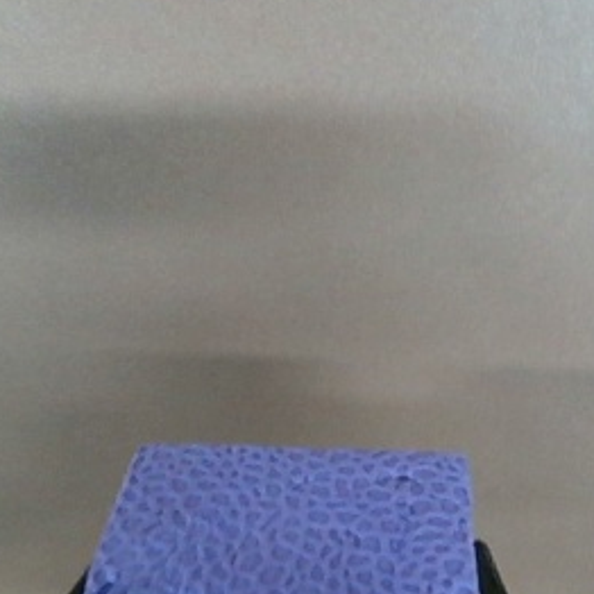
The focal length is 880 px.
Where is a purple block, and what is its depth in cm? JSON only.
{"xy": [264, 579], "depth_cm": 12.6}
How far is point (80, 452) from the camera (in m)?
0.258
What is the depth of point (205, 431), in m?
0.253
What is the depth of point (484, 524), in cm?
25.2
